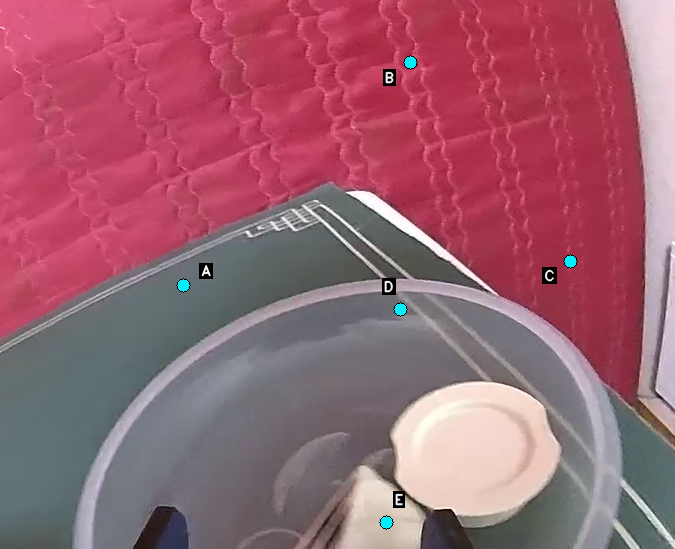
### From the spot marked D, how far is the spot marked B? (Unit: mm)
408 millimetres

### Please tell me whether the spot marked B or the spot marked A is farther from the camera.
the spot marked B

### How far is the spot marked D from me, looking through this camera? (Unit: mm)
266 millimetres

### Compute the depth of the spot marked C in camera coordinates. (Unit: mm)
707 millimetres

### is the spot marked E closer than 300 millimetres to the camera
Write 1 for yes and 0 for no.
1

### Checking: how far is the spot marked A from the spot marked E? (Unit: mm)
357 millimetres

